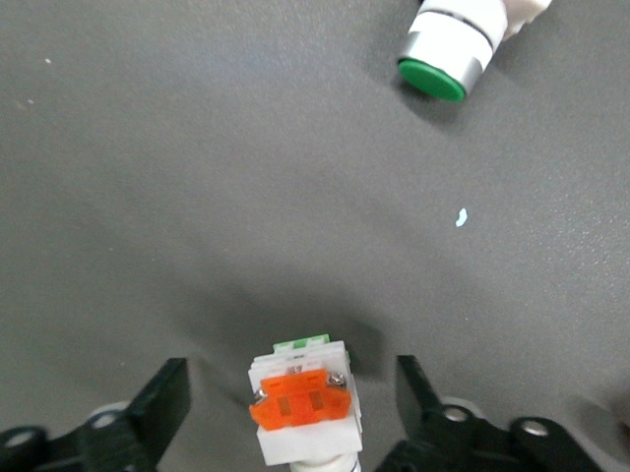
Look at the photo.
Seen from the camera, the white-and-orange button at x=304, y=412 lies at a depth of 13.3 centimetres.
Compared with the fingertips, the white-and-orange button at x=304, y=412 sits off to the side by 0.6 centimetres to the right.
